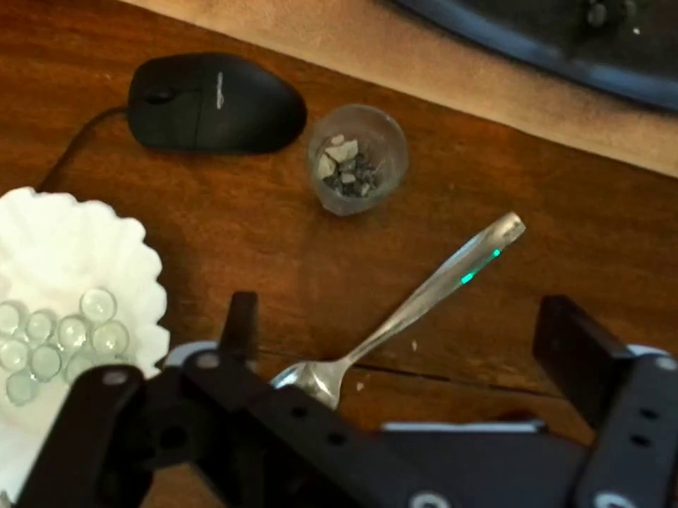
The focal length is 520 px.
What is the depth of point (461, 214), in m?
0.323
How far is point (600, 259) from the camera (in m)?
0.320
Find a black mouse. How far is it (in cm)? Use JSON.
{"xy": [210, 104], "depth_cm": 29.6}
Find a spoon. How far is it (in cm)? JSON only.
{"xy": [317, 376], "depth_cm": 28.7}
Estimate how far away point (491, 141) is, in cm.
33.2
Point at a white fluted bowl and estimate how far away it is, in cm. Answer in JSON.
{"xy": [31, 248], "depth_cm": 28.5}
